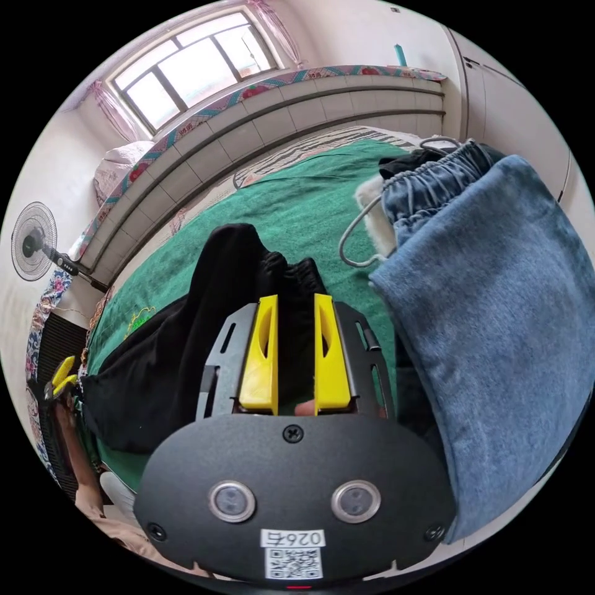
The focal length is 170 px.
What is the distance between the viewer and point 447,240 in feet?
0.44

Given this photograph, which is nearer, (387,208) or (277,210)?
(387,208)

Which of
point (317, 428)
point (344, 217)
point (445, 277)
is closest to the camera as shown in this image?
point (317, 428)

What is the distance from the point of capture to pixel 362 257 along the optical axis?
0.29 metres

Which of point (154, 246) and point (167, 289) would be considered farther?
point (154, 246)

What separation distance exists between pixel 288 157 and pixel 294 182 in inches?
11.34

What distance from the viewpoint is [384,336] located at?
225mm

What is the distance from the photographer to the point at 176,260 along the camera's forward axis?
50.1 cm

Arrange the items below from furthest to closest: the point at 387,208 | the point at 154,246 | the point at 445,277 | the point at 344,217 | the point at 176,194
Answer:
the point at 176,194, the point at 154,246, the point at 344,217, the point at 387,208, the point at 445,277

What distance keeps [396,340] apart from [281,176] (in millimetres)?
549

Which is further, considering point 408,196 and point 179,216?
point 179,216

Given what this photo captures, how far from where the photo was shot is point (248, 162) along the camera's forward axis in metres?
1.12

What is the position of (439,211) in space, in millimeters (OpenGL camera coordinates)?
(164, 106, -150)

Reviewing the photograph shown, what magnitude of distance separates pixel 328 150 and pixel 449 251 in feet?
1.95

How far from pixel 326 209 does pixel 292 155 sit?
46.5 cm

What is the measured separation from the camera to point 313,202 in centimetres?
39.1

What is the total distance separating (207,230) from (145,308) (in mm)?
368

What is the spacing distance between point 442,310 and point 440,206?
0.13 m

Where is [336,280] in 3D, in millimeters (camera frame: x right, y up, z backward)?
(61, 35, -286)

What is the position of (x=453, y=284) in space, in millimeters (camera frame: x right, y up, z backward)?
(151, 16, -132)

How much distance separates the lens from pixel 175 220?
0.73 meters

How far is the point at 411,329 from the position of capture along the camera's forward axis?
0.14 m

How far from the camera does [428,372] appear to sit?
0.431 ft
